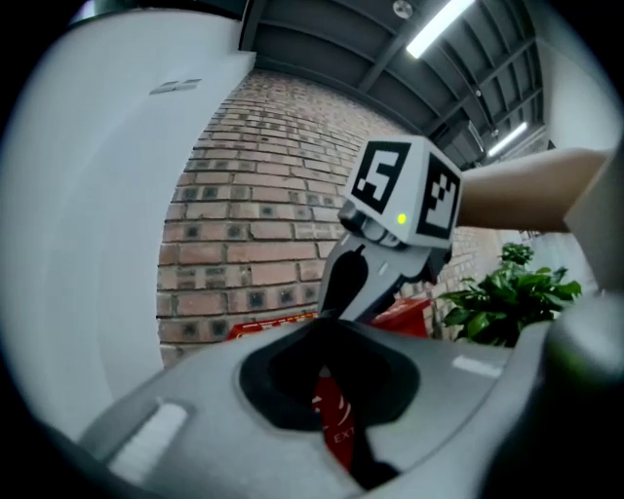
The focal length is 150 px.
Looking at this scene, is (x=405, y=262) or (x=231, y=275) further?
(x=231, y=275)

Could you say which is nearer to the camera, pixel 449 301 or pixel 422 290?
pixel 422 290

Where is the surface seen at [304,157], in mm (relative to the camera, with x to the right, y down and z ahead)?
(-57, -368, 551)

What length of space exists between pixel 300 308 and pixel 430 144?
38.2 cm

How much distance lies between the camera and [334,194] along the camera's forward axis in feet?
1.76

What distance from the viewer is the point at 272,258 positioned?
1.218 ft

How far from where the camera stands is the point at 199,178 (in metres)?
0.36

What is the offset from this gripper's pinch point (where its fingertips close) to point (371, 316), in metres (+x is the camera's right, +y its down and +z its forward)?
(0.044, 0.014, 0.020)

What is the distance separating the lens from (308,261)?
0.41 metres

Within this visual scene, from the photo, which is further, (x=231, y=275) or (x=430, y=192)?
(x=231, y=275)

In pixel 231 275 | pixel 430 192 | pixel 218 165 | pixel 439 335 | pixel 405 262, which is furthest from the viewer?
pixel 439 335

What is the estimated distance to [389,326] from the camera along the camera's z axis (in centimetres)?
19.3

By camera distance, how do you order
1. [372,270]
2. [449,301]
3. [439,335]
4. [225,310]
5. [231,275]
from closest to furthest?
[372,270], [225,310], [231,275], [439,335], [449,301]

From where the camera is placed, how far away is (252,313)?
31.1 cm

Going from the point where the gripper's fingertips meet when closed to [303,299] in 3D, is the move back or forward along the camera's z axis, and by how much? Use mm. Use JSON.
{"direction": "forward", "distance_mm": 256}

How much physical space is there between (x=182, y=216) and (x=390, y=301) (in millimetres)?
488

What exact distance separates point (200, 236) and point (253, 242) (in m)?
0.14

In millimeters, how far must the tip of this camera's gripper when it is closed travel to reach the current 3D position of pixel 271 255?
295

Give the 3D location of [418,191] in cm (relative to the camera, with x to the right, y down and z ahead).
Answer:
(5.5, -3.0, 6.9)

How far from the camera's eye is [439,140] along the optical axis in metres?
1.91

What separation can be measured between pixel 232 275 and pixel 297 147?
0.56m

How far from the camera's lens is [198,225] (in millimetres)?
321

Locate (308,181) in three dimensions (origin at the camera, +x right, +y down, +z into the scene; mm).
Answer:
(-36, -237, 511)

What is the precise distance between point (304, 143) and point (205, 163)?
16.59 inches

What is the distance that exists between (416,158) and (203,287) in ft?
1.36

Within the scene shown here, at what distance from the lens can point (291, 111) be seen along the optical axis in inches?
26.17

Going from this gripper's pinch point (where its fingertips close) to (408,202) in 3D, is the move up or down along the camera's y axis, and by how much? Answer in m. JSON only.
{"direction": "up", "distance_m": 0.079}
